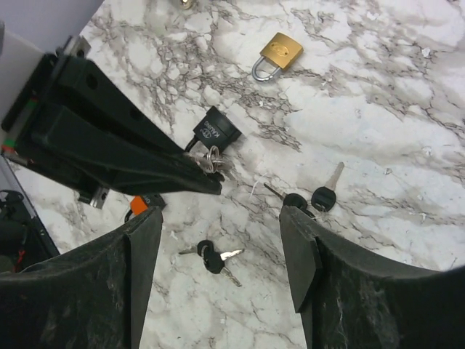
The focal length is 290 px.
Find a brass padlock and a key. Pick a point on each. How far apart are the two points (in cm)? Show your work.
Brass padlock: pixel (283, 50), depth ≈ 38.8 cm
Key: pixel (323, 198), depth ≈ 33.3 cm
Difference in the image plane ≈ 20.0 cm
Depth difference = 38.8 − 33.3 = 5.5 cm
Total distance = √(difference in the image plane² + depth difference²) = √(20.0² + 5.5²) = 20.7 cm
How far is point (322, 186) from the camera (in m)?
0.343
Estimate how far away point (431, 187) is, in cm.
30.0
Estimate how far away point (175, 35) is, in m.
0.495
